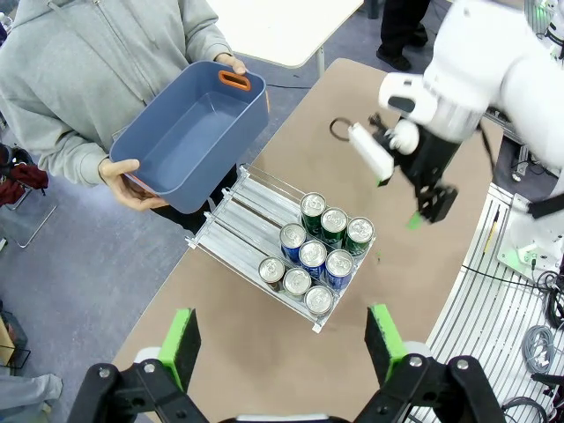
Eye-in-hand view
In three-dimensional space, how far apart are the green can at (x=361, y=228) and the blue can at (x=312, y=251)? Somewhere around 0.103 m.
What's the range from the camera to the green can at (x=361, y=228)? 0.583 m.
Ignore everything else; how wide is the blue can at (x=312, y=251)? I'd estimate 0.045 m.
